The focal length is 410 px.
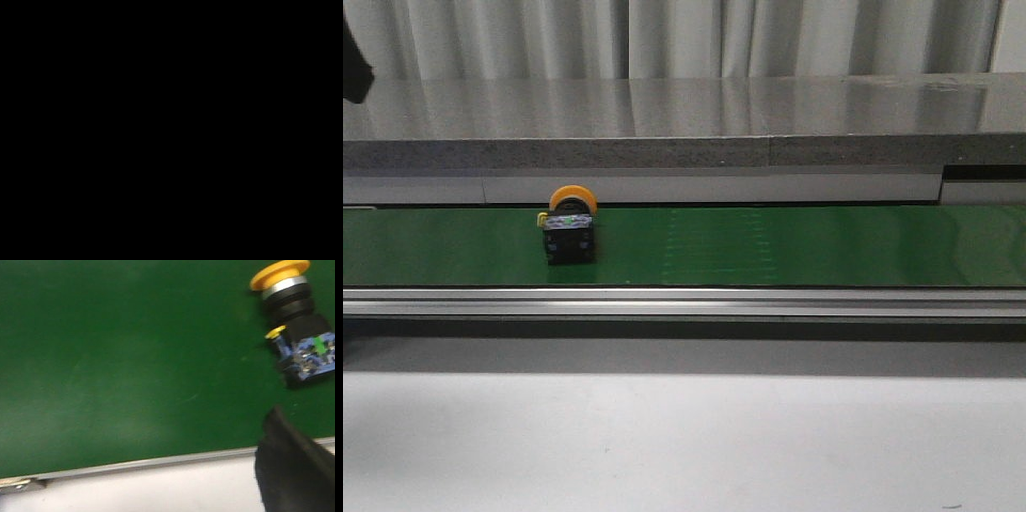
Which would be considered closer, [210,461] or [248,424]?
[248,424]

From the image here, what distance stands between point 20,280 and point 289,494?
0.23 metres

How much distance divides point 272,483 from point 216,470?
21.2cm

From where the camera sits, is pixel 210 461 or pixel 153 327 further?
pixel 210 461

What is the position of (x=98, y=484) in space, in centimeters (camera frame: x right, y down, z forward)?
(-5.1, 7.2, 30.7)

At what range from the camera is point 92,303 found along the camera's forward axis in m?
0.27

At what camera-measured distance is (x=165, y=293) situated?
0.28 metres

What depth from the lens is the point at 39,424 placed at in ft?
0.81

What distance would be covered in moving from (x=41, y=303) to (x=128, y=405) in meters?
0.09

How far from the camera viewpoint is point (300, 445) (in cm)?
10.1

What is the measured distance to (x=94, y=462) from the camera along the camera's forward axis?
24.6 centimetres

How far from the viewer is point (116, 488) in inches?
12.12

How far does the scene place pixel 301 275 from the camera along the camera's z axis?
274mm

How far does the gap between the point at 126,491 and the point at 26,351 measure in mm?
126

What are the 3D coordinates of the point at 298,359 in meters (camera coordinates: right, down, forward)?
(0.079, -0.017, 0.262)

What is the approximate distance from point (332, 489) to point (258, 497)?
0.24 m

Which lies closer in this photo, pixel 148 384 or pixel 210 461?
pixel 148 384

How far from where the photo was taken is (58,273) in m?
0.28

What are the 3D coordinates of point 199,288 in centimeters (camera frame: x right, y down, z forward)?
(2.2, -6.7, 28.7)

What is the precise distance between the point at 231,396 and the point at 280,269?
88 mm

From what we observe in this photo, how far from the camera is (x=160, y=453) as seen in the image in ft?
0.83
